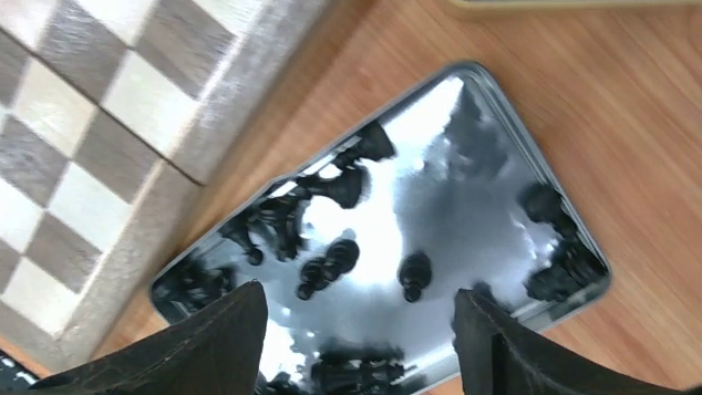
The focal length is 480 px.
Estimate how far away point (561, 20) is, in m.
0.178
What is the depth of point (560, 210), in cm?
19.4
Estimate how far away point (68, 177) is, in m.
0.202
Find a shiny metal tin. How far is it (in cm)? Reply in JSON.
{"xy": [439, 207], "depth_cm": 20.9}
